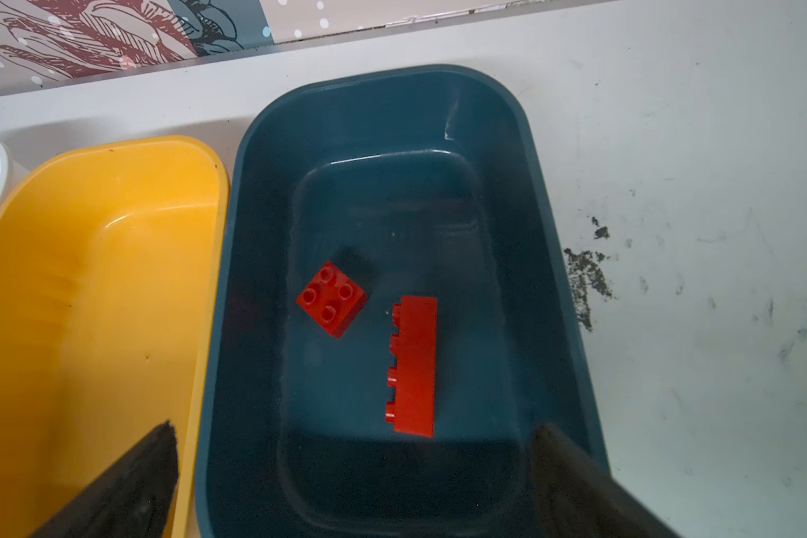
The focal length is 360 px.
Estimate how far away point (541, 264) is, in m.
0.167
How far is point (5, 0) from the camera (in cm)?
34.0
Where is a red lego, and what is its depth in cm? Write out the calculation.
Position in the image: (332, 299)
Endpoints: (310, 282), (353, 318)
Size in the image = √((353 − 310)² + (318 − 282)²) = 56 px
Physical size ≈ 3.4 cm
Distance = focal length × physical size / size in the image = 360 × 3.4 / 56 = 21.9 cm
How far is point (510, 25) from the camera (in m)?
0.297
